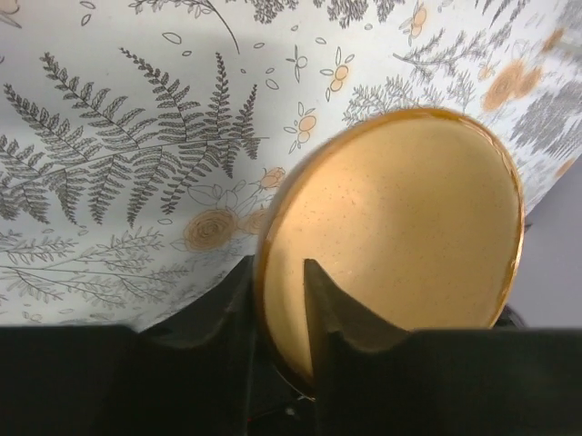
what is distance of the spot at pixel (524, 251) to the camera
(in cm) Roughly 71.4 centimeters
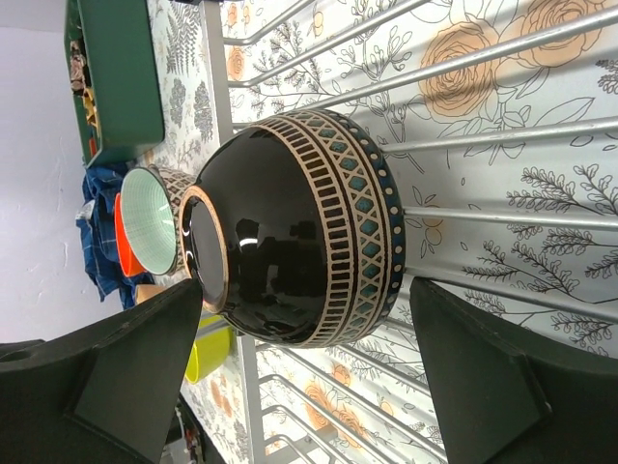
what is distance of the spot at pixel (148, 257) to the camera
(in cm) Roughly 41.7 centimeters
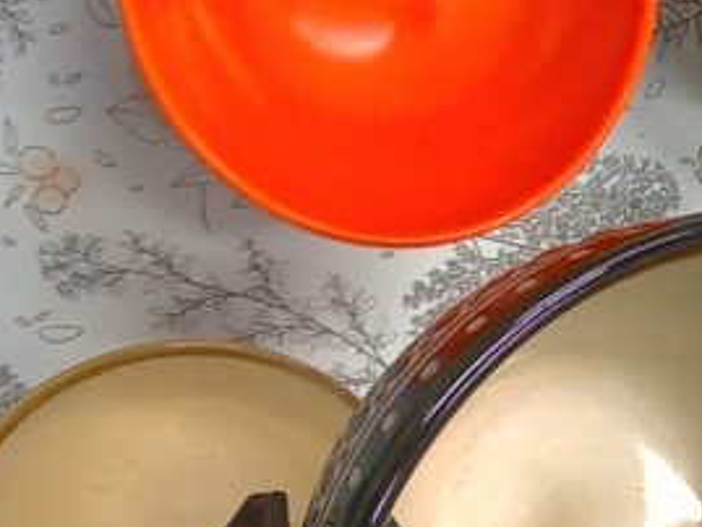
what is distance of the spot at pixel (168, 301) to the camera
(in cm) Roughly 28.4 centimeters
